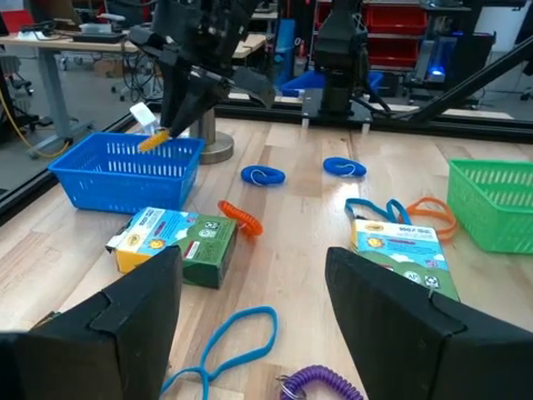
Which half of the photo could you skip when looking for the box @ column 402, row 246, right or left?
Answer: left
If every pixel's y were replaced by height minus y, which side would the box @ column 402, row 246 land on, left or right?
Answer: right
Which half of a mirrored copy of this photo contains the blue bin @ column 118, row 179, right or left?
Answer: right
